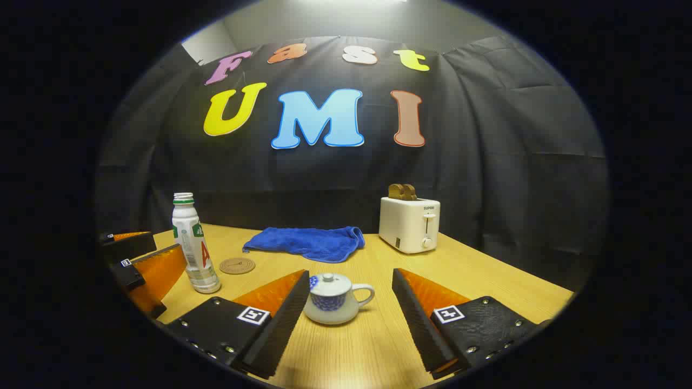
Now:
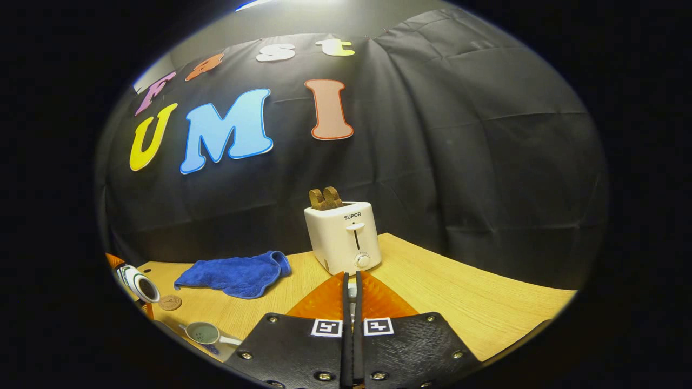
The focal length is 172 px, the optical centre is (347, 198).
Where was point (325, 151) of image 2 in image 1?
[401, 154]
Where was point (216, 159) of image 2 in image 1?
[311, 142]
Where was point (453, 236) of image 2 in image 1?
[486, 242]
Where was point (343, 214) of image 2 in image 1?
[422, 205]
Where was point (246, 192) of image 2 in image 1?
[333, 176]
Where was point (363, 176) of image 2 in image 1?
[426, 181]
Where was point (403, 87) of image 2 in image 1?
[470, 112]
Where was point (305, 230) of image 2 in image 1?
[375, 215]
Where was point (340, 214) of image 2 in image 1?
[420, 204]
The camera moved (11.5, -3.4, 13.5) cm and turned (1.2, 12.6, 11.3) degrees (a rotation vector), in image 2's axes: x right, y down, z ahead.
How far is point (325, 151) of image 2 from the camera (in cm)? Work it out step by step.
In image 1: (401, 154)
Lens distortion: too large to triangulate
Depth ≈ 59.1 cm
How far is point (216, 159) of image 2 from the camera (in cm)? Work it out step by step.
In image 1: (311, 142)
Lens distortion: too large to triangulate
Depth ≈ 44.1 cm
